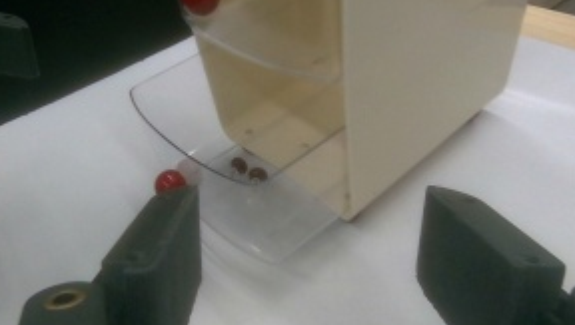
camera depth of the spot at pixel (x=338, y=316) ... 0.214 m
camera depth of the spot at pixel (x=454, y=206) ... 0.089 m
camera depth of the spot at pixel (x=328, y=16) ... 0.164 m
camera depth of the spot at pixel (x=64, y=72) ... 0.428 m
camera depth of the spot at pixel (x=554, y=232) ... 0.234 m
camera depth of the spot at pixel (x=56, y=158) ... 0.345 m
